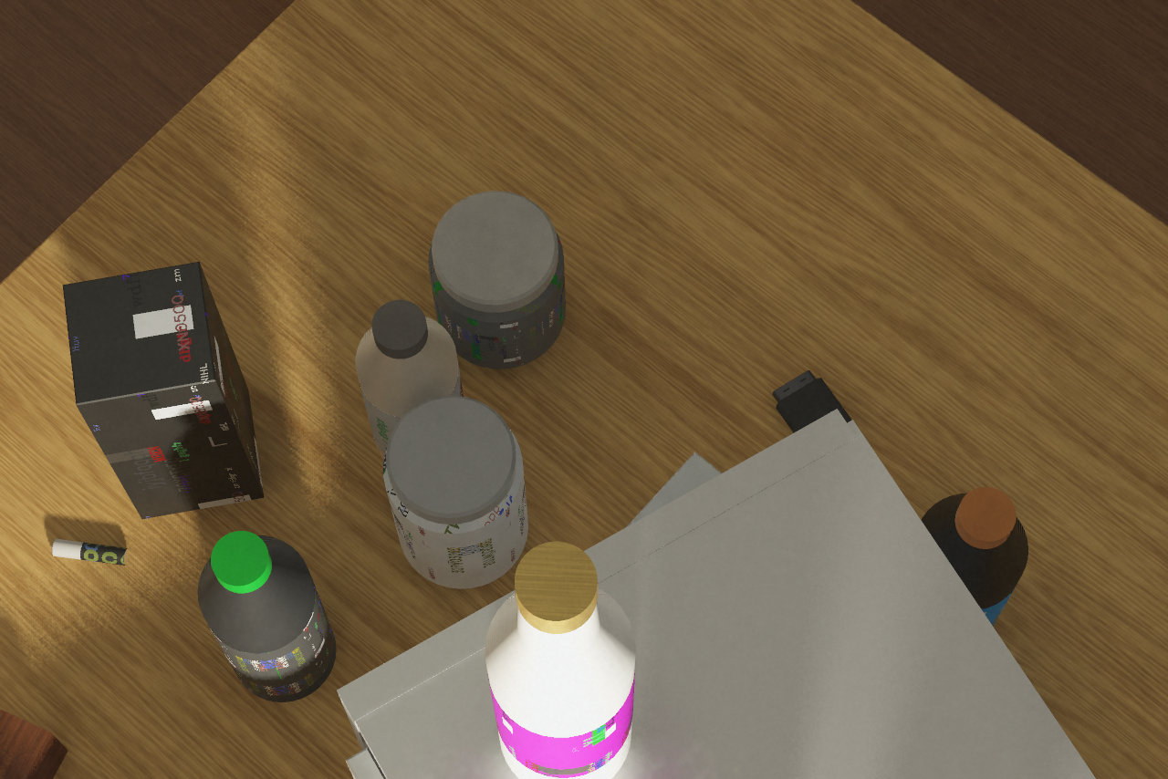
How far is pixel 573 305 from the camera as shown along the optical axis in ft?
4.75

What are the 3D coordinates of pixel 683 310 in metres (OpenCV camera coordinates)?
(0.062, -0.049, 1.445)

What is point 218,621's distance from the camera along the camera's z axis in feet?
4.05

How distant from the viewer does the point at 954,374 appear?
4.685 ft

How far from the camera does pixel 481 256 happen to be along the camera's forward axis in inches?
53.22

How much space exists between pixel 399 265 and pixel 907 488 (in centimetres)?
34.6

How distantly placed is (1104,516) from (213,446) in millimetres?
532

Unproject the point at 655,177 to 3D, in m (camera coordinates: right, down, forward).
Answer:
(0.046, -0.136, 1.480)

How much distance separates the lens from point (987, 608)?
4.143 ft

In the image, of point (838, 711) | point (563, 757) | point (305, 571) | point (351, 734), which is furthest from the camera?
point (351, 734)

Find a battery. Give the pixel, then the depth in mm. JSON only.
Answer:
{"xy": [89, 552], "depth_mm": 1378}

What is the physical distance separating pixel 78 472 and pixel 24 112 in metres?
0.91

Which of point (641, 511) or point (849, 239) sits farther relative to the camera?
point (849, 239)

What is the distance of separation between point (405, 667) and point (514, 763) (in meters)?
0.08

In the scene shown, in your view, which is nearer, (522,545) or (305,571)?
(305,571)

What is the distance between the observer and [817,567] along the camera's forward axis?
1.07 m

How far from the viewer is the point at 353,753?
134.3cm

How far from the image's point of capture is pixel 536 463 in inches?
55.44
